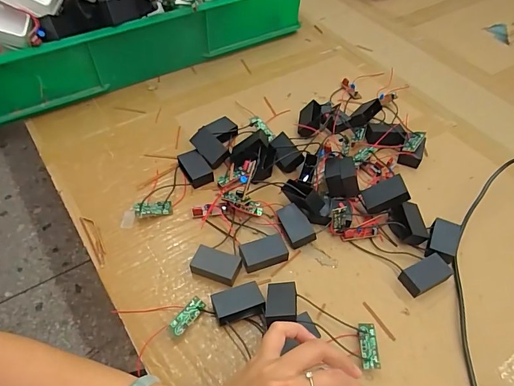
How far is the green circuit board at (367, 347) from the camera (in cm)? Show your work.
Edge pixels: (365, 323), (371, 370)
True size ≈ 4.6 cm
Size in the image = √((371 - 365)² + (370 - 323)²) = 47 px
Focal length ≈ 360 px
Depth = focal length · true size / size in the image = 360 · 4.6 / 47 = 35.2 cm
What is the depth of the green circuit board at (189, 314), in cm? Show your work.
Edge pixels: (202, 300), (170, 333)
True size ≈ 4.6 cm
Size in the image = √((202 - 170)² + (333 - 300)²) = 46 px
Depth = focal length · true size / size in the image = 360 · 4.6 / 46 = 36.0 cm
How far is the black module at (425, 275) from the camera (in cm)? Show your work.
Edge pixels: (403, 287), (446, 262)
True size ≈ 5.3 cm
Size in the image = √((446 - 403)² + (287 - 262)²) = 50 px
Depth = focal length · true size / size in the image = 360 · 5.3 / 50 = 38.2 cm
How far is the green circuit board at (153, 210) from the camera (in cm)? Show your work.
Edge pixels: (133, 210), (172, 208)
True size ≈ 4.6 cm
Size in the image = √((172 - 133)² + (210 - 208)²) = 39 px
Depth = focal length · true size / size in the image = 360 · 4.6 / 39 = 42.5 cm
